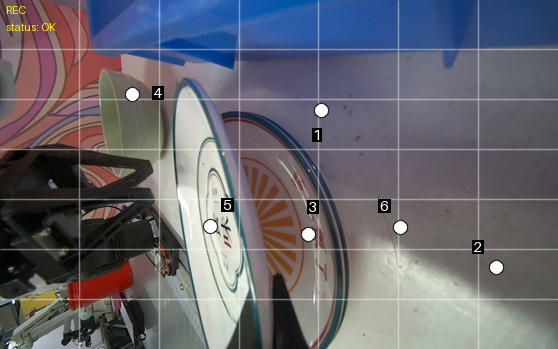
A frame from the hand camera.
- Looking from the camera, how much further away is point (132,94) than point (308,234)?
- 5.7 in.
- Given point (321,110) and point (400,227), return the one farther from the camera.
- Point (321,110).
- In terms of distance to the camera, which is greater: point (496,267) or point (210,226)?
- Point (210,226).
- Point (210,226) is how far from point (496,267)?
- 7.1 in.
